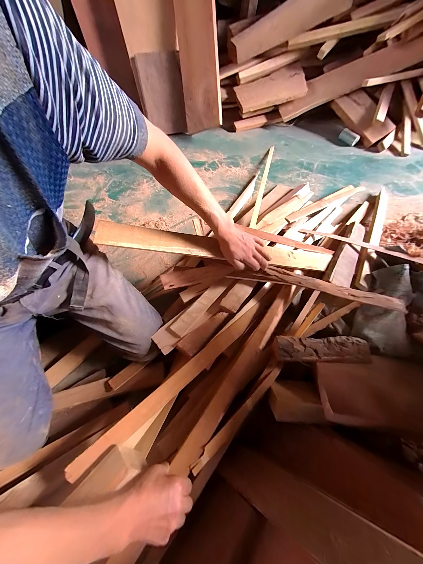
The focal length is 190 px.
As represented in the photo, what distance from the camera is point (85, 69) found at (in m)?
0.203

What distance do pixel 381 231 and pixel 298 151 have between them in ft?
2.244

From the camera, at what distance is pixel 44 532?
233 millimetres

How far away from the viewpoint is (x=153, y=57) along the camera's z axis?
105.7 cm

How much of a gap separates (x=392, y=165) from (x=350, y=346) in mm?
1180

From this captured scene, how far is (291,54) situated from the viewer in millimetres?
1132

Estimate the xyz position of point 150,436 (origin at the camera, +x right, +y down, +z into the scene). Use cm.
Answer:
(-14.9, 37.7, 46.2)

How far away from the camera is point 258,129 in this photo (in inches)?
48.51

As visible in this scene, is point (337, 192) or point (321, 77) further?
point (321, 77)

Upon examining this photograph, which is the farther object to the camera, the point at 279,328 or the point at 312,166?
the point at 312,166

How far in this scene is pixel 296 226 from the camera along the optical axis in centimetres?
79.8

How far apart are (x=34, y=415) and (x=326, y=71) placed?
82.93 inches

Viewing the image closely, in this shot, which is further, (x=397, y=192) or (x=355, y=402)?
(x=397, y=192)

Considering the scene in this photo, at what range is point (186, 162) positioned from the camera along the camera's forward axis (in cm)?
38.1

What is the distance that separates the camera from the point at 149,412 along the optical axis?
0.422 metres

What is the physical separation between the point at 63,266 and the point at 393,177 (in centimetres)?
157.4

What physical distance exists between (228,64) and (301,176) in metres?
0.842

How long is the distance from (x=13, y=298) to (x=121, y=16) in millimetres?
1600

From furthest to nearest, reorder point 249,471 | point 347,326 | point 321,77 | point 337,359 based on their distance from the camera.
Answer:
point 321,77 > point 347,326 > point 337,359 > point 249,471

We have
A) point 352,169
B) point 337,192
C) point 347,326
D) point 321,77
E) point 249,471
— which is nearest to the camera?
point 249,471

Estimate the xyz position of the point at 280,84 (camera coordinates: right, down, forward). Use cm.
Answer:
(42.3, -121.8, 116.5)

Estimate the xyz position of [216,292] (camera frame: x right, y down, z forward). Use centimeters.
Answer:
(1.4, 3.2, 59.5)

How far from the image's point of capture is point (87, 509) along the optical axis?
276 millimetres
